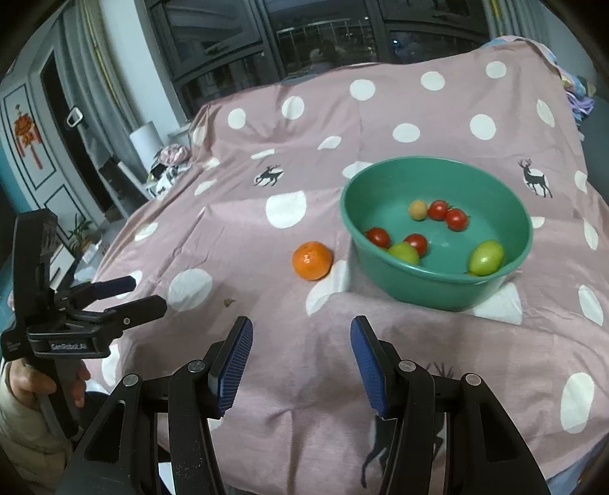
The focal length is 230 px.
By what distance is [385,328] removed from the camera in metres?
0.169

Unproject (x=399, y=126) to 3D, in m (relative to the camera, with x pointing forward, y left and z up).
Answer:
(0.483, -0.243, 0.335)

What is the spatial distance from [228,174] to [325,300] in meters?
0.497

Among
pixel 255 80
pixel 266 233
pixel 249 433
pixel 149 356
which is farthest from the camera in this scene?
pixel 255 80

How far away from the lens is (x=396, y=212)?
0.302 metres

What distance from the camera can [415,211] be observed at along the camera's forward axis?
0.283 meters

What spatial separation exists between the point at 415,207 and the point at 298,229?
16.7 cm

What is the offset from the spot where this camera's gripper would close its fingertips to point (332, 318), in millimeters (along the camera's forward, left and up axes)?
(59, -24, -11)

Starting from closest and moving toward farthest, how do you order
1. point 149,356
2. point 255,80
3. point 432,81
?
point 149,356 → point 432,81 → point 255,80

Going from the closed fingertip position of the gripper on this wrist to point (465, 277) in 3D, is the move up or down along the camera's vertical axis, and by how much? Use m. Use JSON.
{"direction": "up", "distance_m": 0.025}

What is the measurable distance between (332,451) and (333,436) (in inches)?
0.51

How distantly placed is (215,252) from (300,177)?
0.232m

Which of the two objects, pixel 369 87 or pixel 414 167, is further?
pixel 369 87

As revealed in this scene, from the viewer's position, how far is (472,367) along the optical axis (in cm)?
14.6

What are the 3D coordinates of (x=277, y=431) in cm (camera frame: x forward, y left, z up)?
(14.7, 2.0, -13.4)

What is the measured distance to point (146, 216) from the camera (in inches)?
20.57

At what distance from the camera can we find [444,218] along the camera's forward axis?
27.0 centimetres

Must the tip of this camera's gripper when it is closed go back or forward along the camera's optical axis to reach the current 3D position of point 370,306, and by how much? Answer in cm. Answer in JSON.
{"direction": "forward", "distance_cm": 5.1}

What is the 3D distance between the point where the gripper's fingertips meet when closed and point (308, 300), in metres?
0.120

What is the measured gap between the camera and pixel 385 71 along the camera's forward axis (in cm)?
46.1

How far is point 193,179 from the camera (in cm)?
62.1

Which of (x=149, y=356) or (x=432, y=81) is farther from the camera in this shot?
(x=432, y=81)

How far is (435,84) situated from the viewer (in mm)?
408

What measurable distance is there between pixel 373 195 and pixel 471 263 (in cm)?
14.7

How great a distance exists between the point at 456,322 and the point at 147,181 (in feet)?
3.373

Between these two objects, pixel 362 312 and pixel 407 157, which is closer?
pixel 362 312

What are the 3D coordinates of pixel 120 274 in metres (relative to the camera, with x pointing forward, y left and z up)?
(0.394, 0.393, -0.030)
